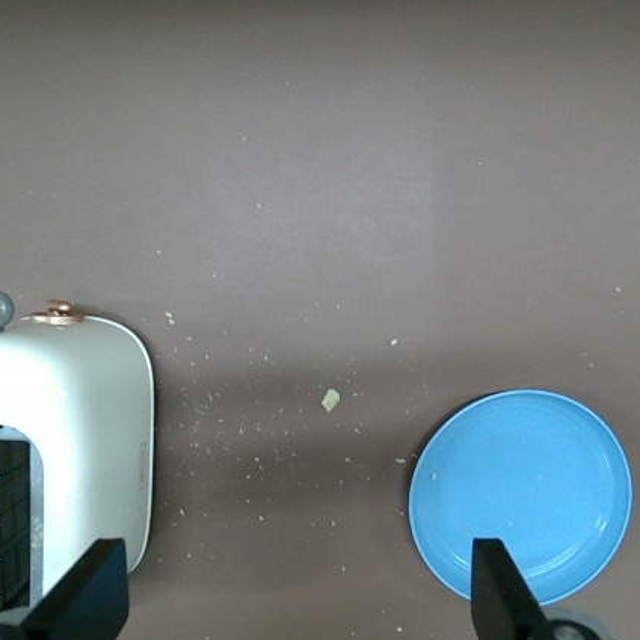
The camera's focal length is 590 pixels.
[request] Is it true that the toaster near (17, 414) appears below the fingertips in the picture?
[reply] No.
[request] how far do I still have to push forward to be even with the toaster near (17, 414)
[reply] 18.0 centimeters in the pointing direction.
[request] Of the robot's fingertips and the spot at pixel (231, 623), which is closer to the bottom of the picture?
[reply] The spot at pixel (231, 623) is closer to the bottom edge than the robot's fingertips.
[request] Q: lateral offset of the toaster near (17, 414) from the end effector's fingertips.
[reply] 18.0 centimeters to the left, roughly.
